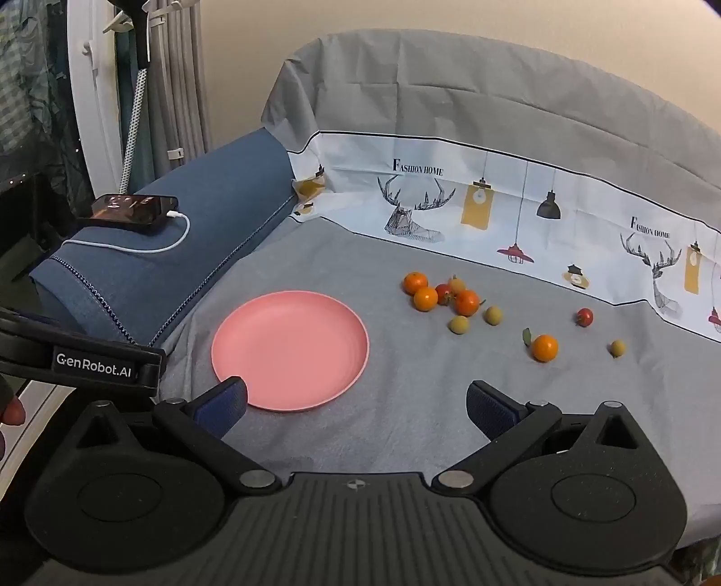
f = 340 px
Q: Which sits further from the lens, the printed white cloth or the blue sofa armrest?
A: The printed white cloth.
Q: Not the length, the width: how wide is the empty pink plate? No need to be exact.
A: ~20 cm.
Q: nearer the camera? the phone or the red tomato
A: The phone.
